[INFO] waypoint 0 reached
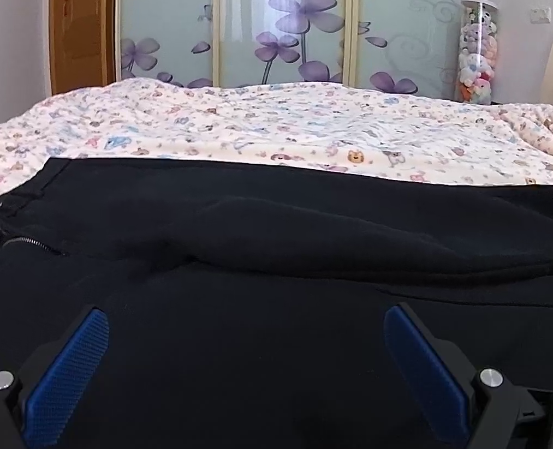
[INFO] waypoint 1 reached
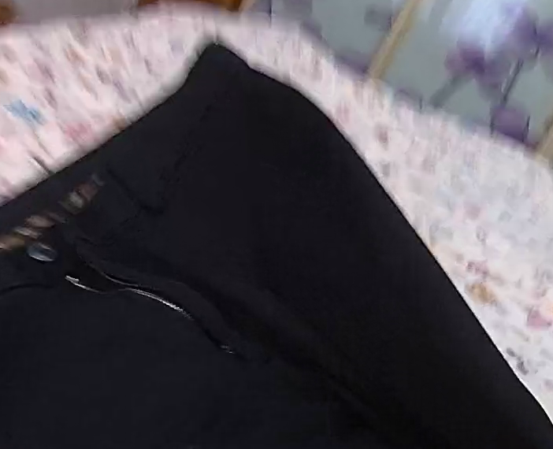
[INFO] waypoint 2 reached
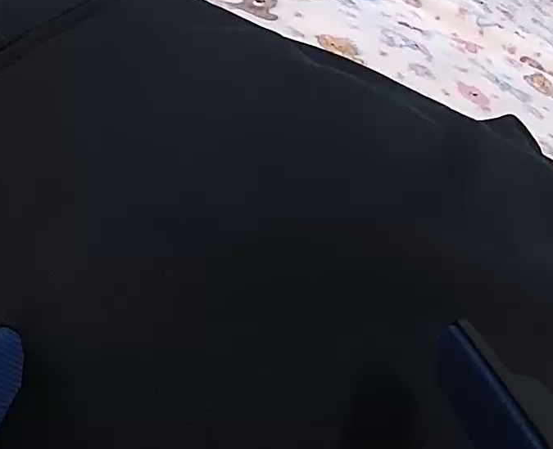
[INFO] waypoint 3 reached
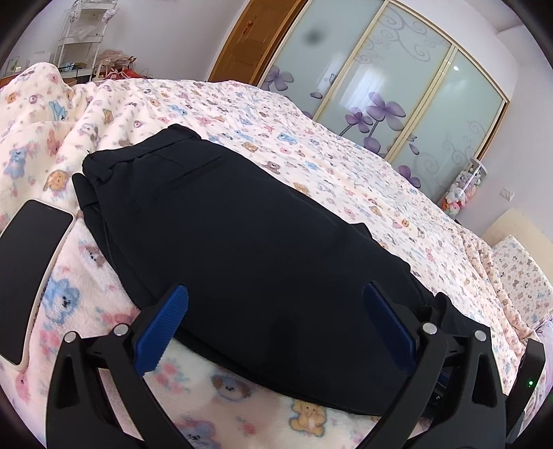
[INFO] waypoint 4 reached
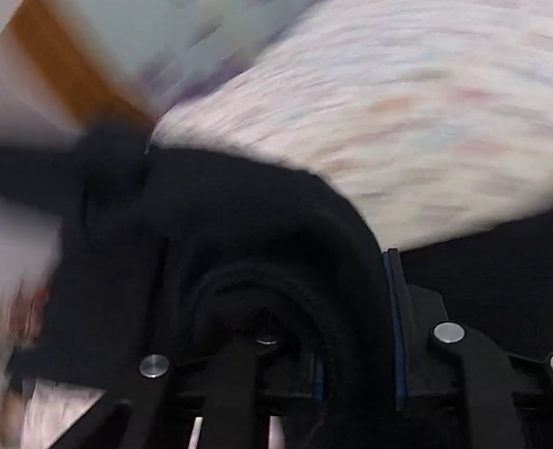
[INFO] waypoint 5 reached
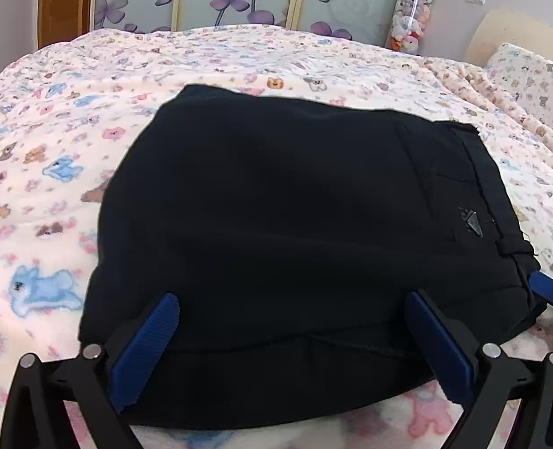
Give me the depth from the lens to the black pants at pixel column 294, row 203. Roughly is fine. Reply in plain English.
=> Estimated at 14 centimetres.
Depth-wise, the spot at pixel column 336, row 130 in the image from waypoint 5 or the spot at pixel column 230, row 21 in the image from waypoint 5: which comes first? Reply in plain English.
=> Looks like the spot at pixel column 336, row 130 in the image from waypoint 5.
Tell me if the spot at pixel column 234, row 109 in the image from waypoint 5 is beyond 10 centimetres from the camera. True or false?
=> True
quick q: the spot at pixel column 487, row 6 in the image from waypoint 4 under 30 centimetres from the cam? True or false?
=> False
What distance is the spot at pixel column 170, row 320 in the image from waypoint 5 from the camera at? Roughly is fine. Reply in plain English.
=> Estimated at 9 centimetres.
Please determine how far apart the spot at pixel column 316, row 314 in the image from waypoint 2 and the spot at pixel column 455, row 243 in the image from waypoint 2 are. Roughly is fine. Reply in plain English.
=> That's roughly 6 centimetres.
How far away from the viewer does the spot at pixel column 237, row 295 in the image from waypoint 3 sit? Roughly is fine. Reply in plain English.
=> 13 centimetres from the camera.
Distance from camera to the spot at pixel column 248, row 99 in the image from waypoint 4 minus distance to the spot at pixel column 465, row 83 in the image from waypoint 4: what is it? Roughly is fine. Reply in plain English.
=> The spot at pixel column 248, row 99 in the image from waypoint 4 sits 55 centimetres further back.
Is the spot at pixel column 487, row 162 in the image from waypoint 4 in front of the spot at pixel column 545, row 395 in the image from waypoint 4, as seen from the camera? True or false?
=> False
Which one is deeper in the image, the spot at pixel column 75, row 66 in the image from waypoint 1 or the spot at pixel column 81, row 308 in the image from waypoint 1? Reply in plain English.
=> That would be the spot at pixel column 75, row 66 in the image from waypoint 1.
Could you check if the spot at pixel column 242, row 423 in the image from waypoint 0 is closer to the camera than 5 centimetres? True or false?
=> False
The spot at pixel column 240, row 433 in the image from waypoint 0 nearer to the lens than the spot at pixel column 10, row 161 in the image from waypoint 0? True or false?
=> True
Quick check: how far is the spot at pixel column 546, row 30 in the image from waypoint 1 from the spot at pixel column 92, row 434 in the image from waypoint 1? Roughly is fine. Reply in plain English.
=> I'd say 221 centimetres.
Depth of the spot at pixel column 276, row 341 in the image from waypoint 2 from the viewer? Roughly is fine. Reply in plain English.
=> Roughly 12 centimetres from the viewpoint.
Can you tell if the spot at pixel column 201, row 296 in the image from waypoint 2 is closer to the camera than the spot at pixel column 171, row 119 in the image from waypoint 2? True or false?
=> True
